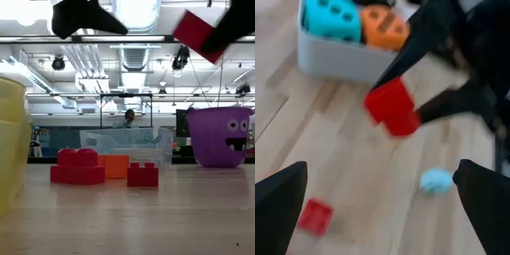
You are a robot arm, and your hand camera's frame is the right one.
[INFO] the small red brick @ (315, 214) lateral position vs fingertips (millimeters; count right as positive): -60
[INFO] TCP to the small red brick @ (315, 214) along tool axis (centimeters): 11.1
